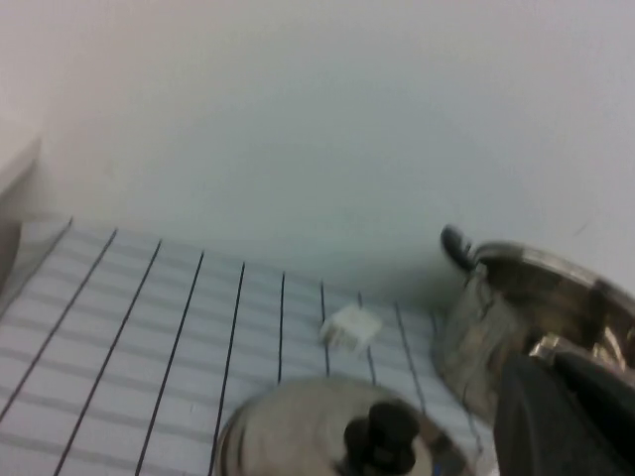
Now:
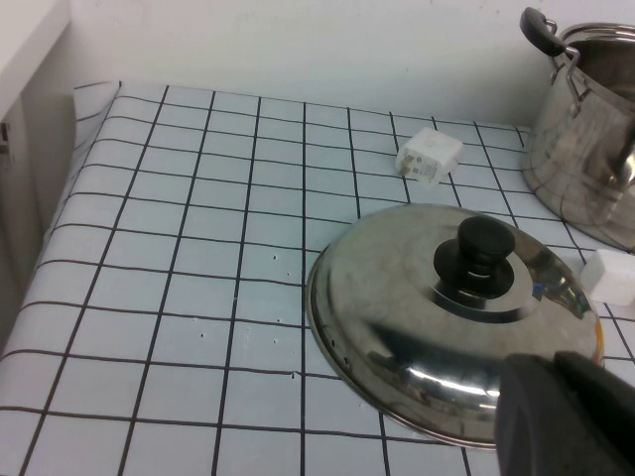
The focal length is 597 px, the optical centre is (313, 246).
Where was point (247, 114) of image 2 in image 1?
[188, 265]
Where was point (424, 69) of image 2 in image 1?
[355, 251]
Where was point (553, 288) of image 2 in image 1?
[449, 470]
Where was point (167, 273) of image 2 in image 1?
[78, 415]
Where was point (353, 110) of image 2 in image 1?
[288, 276]
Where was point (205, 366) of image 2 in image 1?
out of view
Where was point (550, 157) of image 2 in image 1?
[458, 348]
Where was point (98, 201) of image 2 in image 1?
[25, 332]
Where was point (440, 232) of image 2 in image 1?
[353, 408]
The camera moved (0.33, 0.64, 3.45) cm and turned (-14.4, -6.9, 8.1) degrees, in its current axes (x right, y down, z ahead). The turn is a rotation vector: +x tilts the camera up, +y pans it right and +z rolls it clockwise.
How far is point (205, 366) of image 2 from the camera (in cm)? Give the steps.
Same point in image 1: out of view, so can't triangulate
Estimated depth ≈ 37.2 cm
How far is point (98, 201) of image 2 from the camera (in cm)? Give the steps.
Same point in image 1: (25, 332)
Lens distortion: small
Without the rotation = (25, 332) rotated by (14.4, 6.9, -8.1) degrees = (116, 214)
Parallax in x = 116 - 98 = 18 px
Pixels from centre = 116 - 313 = -197 px
Depth = (focal length · move right - pixels from centre · move ahead) / parallax = (597 · 0.33 - (-197) · 3.45) / 18 = (197.01 - (-679.65)) / 18 = 876.66 / 18 = 48.7 cm
